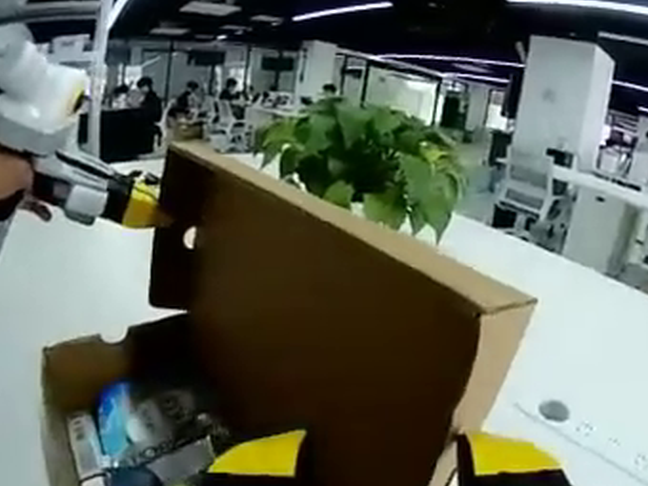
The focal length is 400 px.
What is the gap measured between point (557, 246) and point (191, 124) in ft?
17.248

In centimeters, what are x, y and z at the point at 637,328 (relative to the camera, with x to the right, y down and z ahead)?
(57.1, 15.6, 56.1)

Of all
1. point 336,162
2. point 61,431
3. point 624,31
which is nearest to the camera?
point 61,431

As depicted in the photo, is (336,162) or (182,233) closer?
(182,233)

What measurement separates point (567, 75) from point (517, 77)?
34.76 inches

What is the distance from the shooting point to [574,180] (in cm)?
267.2

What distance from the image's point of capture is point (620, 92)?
4.854m

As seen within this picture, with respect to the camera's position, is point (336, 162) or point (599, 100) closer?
point (336, 162)

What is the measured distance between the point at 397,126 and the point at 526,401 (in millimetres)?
449

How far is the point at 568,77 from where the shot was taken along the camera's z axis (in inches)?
172.30

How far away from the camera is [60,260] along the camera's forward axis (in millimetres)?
651

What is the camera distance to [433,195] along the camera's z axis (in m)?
0.626

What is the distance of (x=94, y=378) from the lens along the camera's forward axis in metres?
0.320

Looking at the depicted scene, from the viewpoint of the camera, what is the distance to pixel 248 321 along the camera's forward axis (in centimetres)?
26.4

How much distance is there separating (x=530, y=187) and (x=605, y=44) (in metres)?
3.292

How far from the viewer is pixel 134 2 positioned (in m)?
5.101

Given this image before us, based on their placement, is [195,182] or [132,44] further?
[132,44]

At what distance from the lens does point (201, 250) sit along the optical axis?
1.100ft

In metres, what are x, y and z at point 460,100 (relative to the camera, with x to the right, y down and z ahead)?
(1.962, -2.154, 5.454)

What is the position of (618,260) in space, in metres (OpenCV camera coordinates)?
(2.334, 0.117, 2.581)

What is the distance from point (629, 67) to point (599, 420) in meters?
6.581

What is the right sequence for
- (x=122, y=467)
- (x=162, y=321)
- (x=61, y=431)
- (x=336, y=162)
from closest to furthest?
(x=122, y=467)
(x=61, y=431)
(x=162, y=321)
(x=336, y=162)

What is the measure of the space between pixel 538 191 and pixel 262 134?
2.903m
